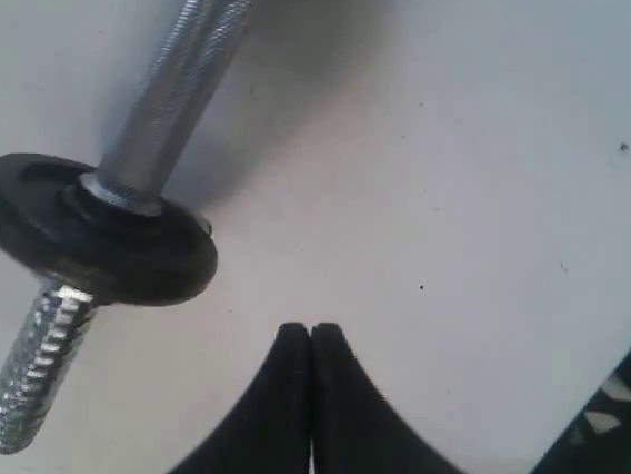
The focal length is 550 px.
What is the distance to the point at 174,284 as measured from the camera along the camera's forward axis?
0.625ft

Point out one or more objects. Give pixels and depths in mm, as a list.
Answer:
- mounted disc (92, 231): 181 mm
- bench (449, 142): 257 mm
- dumbbell bar (174, 75): 189 mm

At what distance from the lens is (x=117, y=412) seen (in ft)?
0.912

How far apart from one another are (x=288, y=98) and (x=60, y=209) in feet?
0.368

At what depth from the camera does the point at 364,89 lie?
0.249 meters

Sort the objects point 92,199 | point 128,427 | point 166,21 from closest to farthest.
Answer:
1. point 92,199
2. point 166,21
3. point 128,427

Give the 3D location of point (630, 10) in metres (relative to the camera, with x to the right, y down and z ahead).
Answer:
(0.142, -0.102, 0.250)

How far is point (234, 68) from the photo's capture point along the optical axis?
244 mm

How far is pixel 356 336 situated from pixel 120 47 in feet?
0.576

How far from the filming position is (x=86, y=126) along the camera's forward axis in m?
0.246

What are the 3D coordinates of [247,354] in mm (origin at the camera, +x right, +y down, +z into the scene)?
(-34, 59, 276)

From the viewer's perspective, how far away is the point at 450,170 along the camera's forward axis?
26.0cm

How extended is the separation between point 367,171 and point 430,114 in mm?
39

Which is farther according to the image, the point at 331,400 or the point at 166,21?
the point at 166,21

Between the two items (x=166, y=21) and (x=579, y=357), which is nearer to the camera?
(x=166, y=21)

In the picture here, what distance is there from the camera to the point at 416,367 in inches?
11.17

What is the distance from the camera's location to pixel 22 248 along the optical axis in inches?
6.64

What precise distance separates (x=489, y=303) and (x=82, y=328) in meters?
0.189
